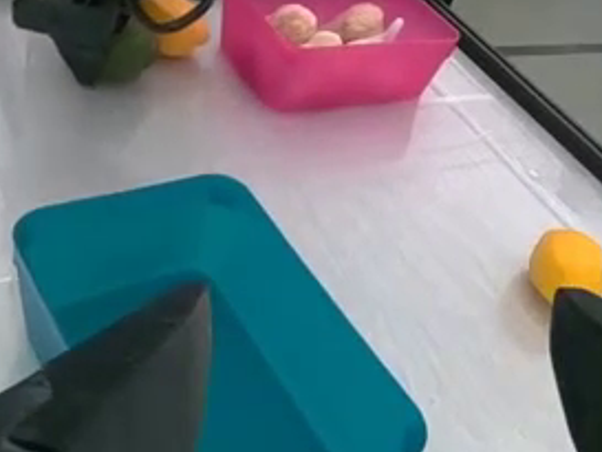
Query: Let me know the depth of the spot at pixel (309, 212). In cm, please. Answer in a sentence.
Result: By my estimate, the spot at pixel (309, 212) is 50.4 centimeters from the camera.
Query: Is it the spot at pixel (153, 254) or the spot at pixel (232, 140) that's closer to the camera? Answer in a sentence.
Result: The spot at pixel (153, 254) and the spot at pixel (232, 140) differ in depth, and the closer of them is the spot at pixel (153, 254).
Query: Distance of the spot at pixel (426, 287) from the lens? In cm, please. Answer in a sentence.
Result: From the lens, the spot at pixel (426, 287) is about 48.1 centimeters away.
